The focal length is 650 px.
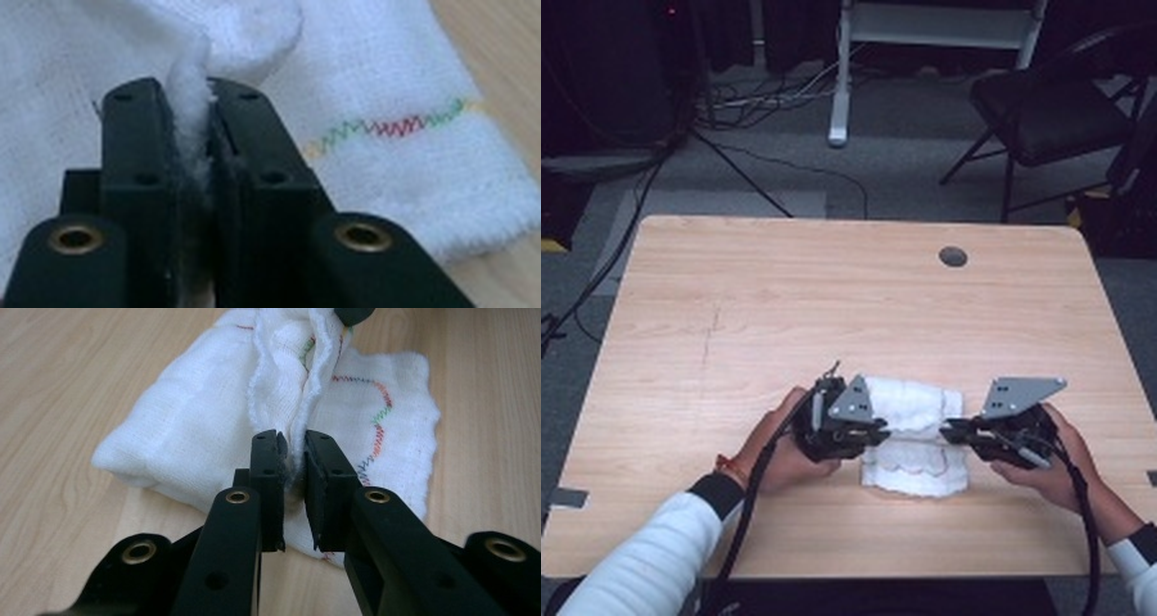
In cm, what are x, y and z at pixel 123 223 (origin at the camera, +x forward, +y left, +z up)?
(7.1, 1.6, -0.8)

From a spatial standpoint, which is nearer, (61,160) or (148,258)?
(148,258)

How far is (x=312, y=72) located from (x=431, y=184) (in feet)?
0.099

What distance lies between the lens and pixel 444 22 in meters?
0.206

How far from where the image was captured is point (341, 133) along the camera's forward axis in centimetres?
13.0

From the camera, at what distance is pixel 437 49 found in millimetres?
150

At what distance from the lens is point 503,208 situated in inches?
5.41

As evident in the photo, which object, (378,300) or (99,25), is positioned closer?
(378,300)

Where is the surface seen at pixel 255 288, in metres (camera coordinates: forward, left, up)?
(0.078, 0.002, -0.015)

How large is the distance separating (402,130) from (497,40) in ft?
0.300

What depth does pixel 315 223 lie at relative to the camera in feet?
0.242

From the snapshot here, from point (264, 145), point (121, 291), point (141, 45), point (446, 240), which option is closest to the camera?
point (121, 291)

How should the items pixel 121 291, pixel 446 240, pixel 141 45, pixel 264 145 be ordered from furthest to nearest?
pixel 446 240 → pixel 141 45 → pixel 264 145 → pixel 121 291

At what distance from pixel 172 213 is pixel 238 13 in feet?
0.164

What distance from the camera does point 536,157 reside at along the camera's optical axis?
0.192 meters

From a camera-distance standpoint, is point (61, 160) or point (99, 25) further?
point (61, 160)

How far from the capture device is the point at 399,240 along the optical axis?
0.072 meters

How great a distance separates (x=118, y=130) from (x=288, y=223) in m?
0.024

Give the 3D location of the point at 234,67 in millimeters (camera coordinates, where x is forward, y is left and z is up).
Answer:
(108, 6, 14)

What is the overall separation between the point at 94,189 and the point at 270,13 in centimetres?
4.8

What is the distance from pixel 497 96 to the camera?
198 mm

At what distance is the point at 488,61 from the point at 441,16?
19 millimetres

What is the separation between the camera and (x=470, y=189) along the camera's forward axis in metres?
0.134
